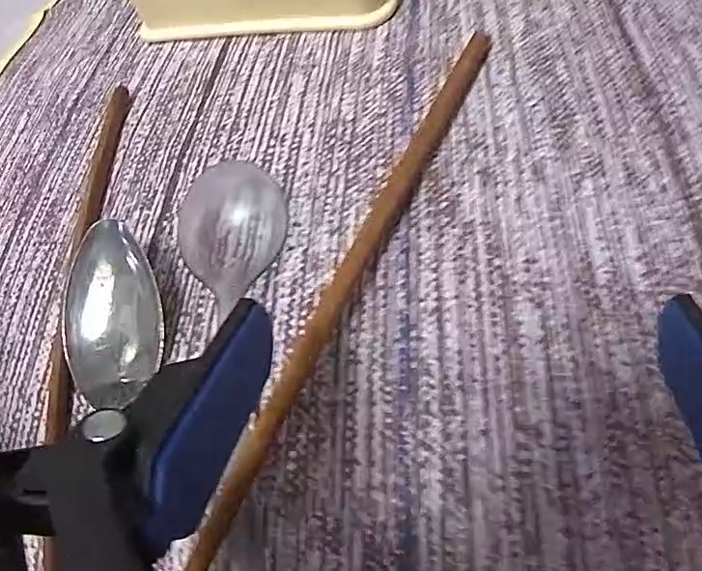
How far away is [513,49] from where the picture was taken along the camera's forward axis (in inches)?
7.87

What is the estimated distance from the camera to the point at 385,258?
0.166m

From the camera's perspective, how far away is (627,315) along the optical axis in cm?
13.8

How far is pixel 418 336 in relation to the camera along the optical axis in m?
0.152

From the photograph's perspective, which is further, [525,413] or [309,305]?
[309,305]

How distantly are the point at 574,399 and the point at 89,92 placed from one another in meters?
0.244

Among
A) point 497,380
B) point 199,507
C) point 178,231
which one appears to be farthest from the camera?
point 178,231

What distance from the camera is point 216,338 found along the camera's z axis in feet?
0.334

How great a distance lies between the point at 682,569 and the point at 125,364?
0.146m

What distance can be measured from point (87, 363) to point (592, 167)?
0.158m

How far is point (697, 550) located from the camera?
10.5 centimetres

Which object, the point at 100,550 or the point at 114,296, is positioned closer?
the point at 100,550

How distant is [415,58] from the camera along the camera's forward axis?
209 mm

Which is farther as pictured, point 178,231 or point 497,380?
point 178,231

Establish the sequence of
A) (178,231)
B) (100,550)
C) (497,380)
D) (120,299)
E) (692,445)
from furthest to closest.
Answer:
1. (178,231)
2. (120,299)
3. (497,380)
4. (692,445)
5. (100,550)

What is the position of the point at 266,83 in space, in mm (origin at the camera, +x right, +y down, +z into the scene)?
(-35, -77, 223)

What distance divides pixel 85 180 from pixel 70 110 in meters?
0.054

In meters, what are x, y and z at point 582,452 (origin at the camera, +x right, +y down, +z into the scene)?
(0.050, 0.040, 0.125)

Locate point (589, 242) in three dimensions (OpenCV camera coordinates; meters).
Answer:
(0.064, -0.010, 0.152)

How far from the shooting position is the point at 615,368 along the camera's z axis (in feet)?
0.435

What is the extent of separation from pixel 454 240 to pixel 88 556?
0.129 meters

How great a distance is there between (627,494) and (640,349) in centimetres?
3.7

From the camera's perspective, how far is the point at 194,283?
17.9 cm
